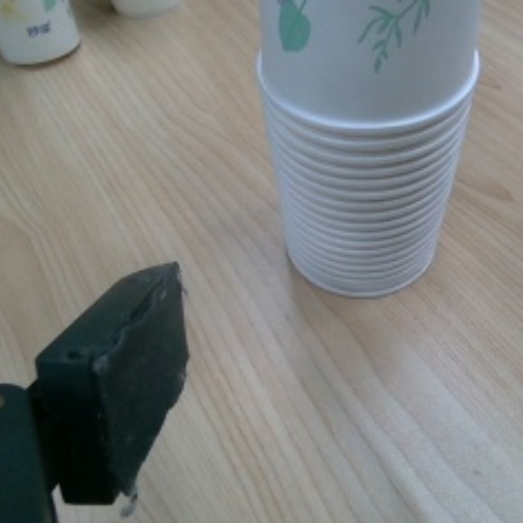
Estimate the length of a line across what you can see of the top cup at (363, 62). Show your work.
True span ≈ 6.1 cm
Endpoints: (262, 62), (473, 62)
Apparent span = 473 − 262 = 211 px
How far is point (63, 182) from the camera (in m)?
0.266
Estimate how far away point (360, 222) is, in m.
0.174
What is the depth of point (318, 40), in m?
0.123
